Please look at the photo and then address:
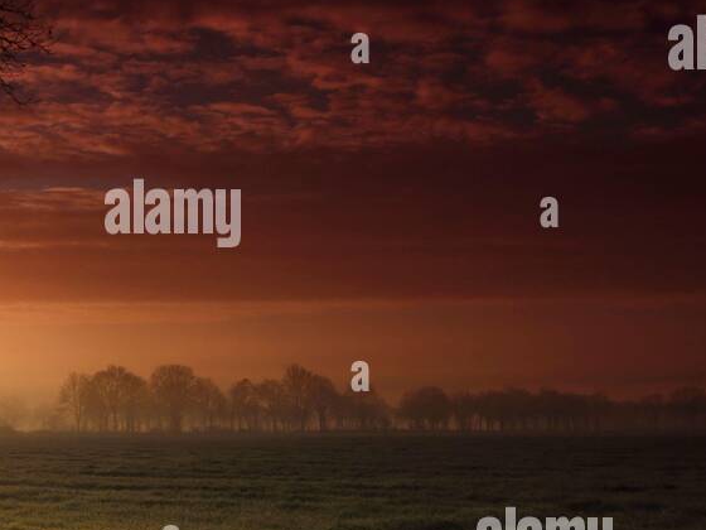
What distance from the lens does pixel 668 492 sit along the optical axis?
38.4 meters

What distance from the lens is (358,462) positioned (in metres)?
60.4

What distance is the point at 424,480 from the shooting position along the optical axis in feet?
142

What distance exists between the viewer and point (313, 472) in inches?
1921

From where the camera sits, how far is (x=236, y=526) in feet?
74.9

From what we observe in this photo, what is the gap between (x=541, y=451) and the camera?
8096 cm

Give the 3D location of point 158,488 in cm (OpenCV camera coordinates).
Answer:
(-748, 861, 3723)

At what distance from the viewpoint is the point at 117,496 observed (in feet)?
109

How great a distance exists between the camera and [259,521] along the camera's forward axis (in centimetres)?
2415

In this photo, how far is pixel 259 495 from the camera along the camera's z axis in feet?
113
